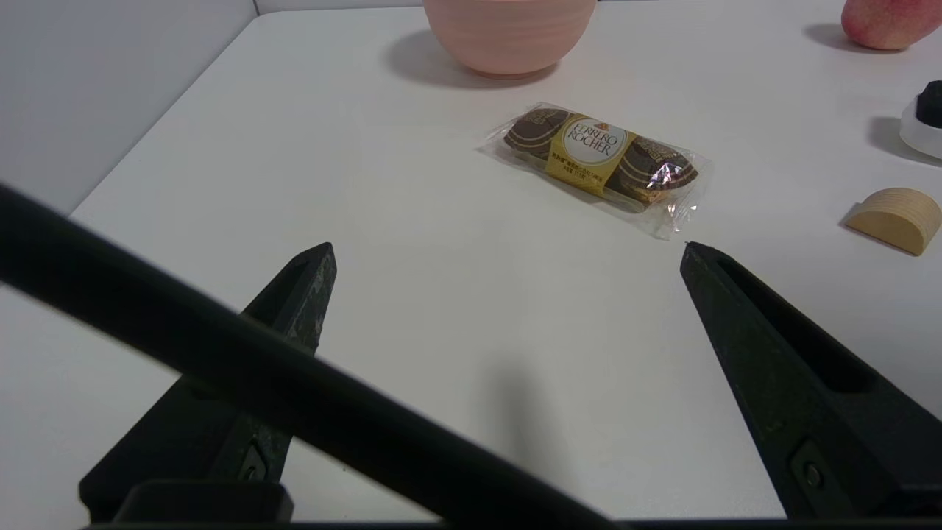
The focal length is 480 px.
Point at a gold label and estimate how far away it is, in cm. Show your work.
Position in the image: (590, 142)
Opposite edges: (573, 186), (601, 122)
Apparent size = sqrt((601 - 573)**2 + (186 - 122)**2) = 70 px
Real size ~ 4.0 cm
Depth = focal length * real size / apparent size = 480 * 4.0 / 70 = 27.4 cm
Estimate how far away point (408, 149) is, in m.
0.325
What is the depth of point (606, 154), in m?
0.267
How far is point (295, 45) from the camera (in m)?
0.473
